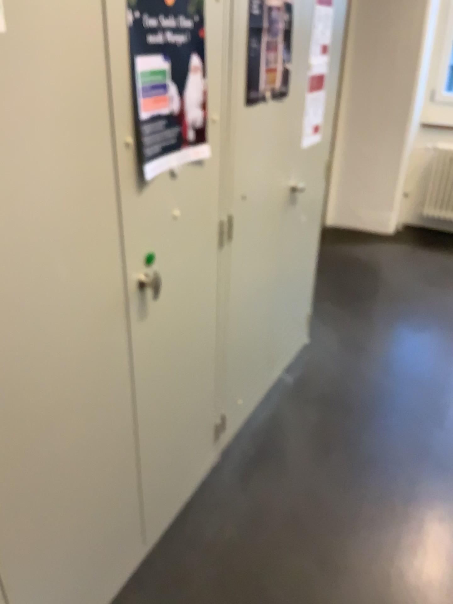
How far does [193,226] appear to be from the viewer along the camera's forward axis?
1.44m

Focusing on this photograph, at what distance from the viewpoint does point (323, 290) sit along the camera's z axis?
133 inches

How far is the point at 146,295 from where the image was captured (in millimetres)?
1305

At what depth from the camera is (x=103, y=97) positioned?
3.29 ft

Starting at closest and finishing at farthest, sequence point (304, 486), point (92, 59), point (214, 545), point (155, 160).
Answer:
point (92, 59) → point (155, 160) → point (214, 545) → point (304, 486)

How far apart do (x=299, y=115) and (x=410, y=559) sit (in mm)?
1606

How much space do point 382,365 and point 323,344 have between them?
33 cm

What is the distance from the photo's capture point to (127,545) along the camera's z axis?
1532 millimetres

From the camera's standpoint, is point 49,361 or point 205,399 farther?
point 205,399

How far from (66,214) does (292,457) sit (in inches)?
57.0

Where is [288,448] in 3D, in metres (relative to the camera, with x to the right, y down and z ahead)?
(0.25, 0.62, 2.09)

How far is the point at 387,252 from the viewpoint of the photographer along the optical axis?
4.14 meters

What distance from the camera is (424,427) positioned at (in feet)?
7.36

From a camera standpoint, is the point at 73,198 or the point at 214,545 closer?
the point at 73,198

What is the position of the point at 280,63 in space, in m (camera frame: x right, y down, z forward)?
(0.18, -0.74, 1.66)

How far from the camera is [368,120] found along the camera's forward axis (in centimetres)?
411

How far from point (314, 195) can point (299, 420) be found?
101 cm

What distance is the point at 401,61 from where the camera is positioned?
3.84m

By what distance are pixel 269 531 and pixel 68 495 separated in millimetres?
816

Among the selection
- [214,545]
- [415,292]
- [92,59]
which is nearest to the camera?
[92,59]

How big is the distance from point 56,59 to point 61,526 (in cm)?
100

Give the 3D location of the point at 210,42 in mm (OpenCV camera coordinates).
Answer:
(-39, -637, 1301)
